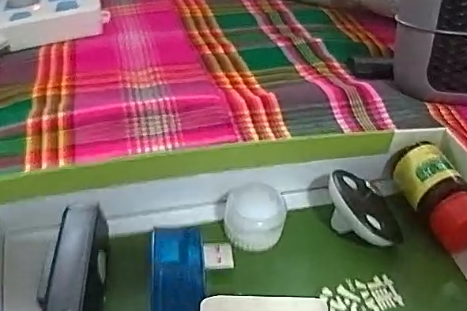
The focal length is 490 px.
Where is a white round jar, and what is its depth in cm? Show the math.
Position in the image: (256, 215)
Opposite edges: (249, 252), (259, 182)
Span in pixels = sqrt((259 - 249)**2 + (252 - 182)**2) = 71 px
Real span ~ 3.2 cm
Depth = focal length * real span / span in pixels = 490 * 3.2 / 71 = 22.1 cm
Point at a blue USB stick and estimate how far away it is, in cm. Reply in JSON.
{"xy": [177, 273], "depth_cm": 18.8}
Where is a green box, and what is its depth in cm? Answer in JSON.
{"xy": [181, 162], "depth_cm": 21.4}
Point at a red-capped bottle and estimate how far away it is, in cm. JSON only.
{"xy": [438, 194], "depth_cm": 22.8}
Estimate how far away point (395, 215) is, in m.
0.25
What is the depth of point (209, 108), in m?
0.30
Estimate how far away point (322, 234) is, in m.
0.23
